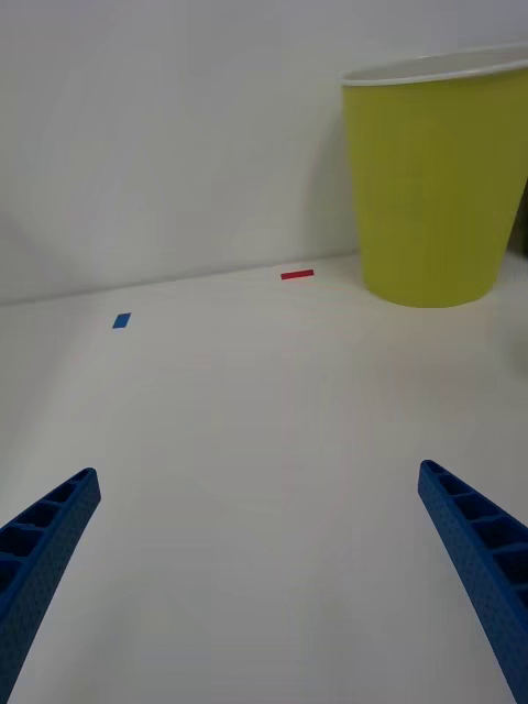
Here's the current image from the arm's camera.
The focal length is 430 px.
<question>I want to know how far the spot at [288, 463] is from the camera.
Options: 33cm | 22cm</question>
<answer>33cm</answer>
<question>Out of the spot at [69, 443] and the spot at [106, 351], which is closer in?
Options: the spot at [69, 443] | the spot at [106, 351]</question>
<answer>the spot at [69, 443]</answer>
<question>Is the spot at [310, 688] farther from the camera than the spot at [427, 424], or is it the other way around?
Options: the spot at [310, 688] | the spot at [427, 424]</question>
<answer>the spot at [427, 424]</answer>
